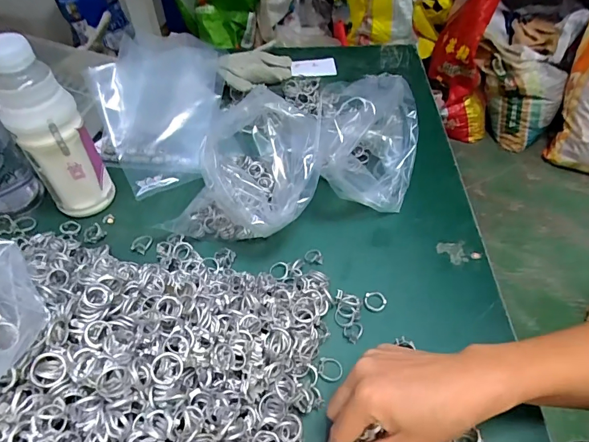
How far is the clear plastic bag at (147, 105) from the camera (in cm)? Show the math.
Opposite edges: (142, 33), (142, 199)
True span ≈ 22.8 cm
Apparent span = 199 - 33 = 166 px
Focal length ≈ 420 px
Distance from the camera = focal length · true span / apparent span = 420 · 22.8 / 166 = 57.7 cm
